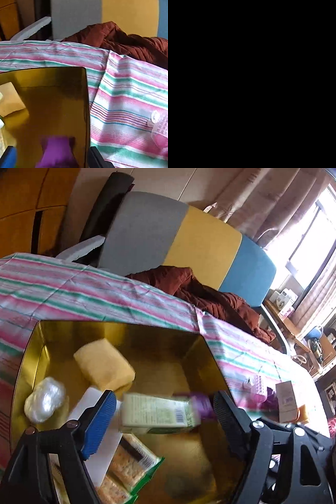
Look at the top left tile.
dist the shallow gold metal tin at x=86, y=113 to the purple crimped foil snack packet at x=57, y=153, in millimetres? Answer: 77 millimetres
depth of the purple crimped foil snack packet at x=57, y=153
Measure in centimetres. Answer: 17.9 centimetres
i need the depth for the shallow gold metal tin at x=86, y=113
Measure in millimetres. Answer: 179 millimetres
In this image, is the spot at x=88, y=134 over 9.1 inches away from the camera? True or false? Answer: false
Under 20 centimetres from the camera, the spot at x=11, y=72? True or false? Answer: false
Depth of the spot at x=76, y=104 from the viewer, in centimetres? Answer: 25.2 centimetres
